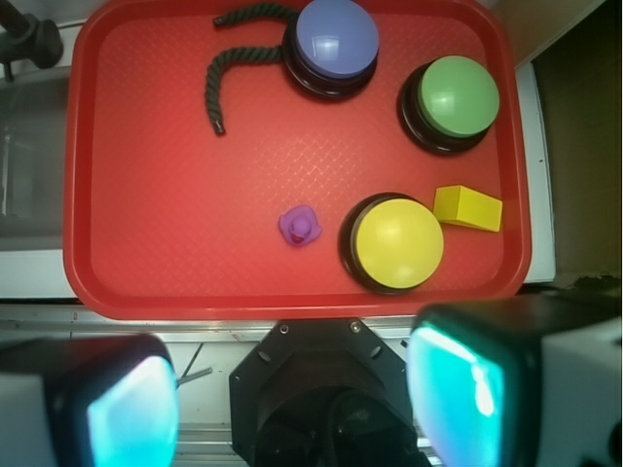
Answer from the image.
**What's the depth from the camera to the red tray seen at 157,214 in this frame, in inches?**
11.0 in

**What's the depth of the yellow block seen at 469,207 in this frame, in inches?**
10.5 in

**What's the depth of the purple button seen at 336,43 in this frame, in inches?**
10.1 in

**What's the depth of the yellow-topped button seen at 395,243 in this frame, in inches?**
9.7 in

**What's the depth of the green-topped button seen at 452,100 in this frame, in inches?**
10.2 in

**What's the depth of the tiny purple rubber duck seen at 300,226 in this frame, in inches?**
10.0 in

